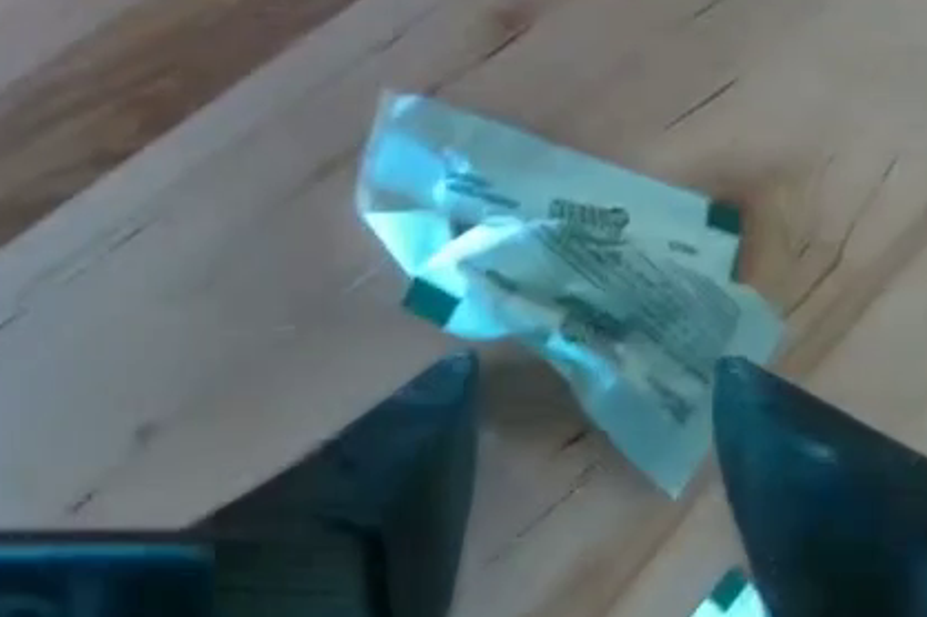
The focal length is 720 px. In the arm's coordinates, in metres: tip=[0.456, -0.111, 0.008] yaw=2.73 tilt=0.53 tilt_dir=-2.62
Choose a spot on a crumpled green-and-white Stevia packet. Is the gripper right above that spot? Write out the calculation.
Crumpled green-and-white Stevia packet: pixel (568, 285)
Going straight down, the gripper lands at: (606, 394)
Error right in the picture ≈ -0.009 m
Error up in the picture ≈ 0.017 m
Picture right, in the arm's axes = (cos(yaw), sin(yaw)) = (cos(2.73), sin(2.73)) = (-0.916, 0.400)
Picture up, in the arm's axes = (-sin(yaw), cos(yaw)) = (-0.400, -0.916)
Move = error right · picture right + error up · picture up = -0.009 · (-0.916, 0.400) + 0.017 · (-0.400, -0.916) = (0.001, -0.019) m
Goal = tip + move = (0.456, -0.111) + (0.001, -0.019) = (0.457, -0.130) m
Distance to move = √(0.001² + (-0.019)²) = 0.019 m
Lined up (within 0.02 m)? 0.019 < 0.02, so yes
